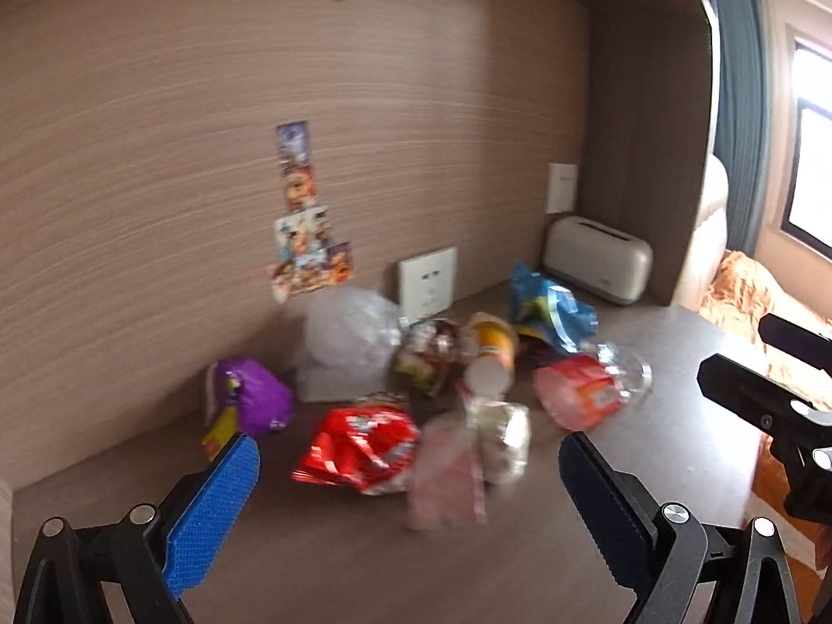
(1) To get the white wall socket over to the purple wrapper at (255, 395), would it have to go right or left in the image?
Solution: left
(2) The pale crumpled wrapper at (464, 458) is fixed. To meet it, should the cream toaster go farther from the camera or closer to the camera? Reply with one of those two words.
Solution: closer
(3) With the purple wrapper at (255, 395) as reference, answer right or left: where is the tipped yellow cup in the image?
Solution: right
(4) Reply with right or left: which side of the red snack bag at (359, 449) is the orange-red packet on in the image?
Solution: right
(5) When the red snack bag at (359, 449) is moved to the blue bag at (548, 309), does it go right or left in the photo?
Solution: right
